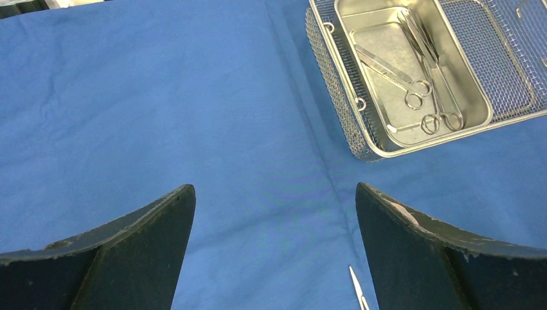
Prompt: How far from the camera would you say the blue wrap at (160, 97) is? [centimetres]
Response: 37.7 cm

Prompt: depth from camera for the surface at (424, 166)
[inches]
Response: 15.3 in

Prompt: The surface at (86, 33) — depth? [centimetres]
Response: 38.8 cm

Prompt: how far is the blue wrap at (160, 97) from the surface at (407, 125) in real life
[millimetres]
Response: 347 mm

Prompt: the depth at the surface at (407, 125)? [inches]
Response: 15.6 in

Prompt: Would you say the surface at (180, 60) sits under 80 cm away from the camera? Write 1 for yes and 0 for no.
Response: 1

